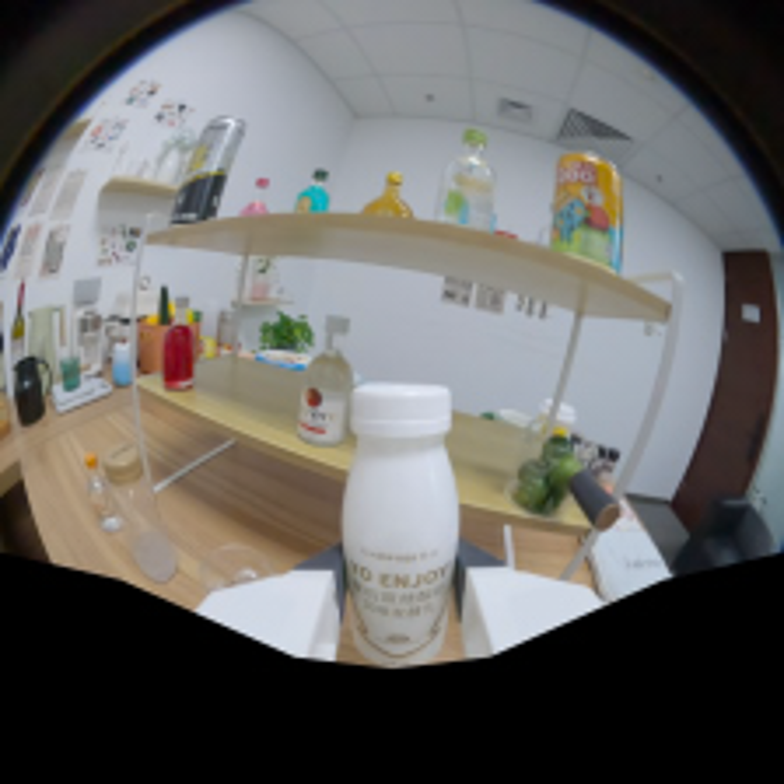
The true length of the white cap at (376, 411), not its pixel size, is 33 mm.
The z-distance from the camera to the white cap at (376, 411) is 96 mm.
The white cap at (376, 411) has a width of 15 mm.
